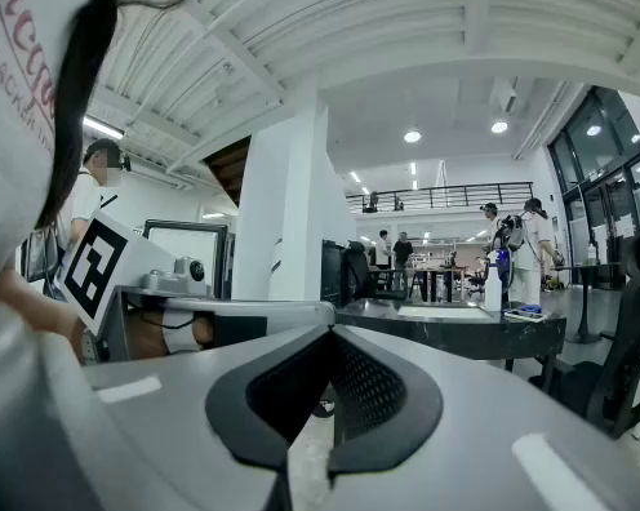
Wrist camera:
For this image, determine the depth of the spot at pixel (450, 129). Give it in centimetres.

Looks like 494.8 cm.

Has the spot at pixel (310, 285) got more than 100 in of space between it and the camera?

no

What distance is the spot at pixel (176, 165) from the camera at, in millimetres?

The depth is 2698 mm.

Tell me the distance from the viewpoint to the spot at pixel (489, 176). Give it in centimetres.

It's 494.5 cm away.

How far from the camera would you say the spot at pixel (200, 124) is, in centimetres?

Close to 212.8 cm.

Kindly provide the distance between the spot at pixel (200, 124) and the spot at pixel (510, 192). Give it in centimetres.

~823.7 cm

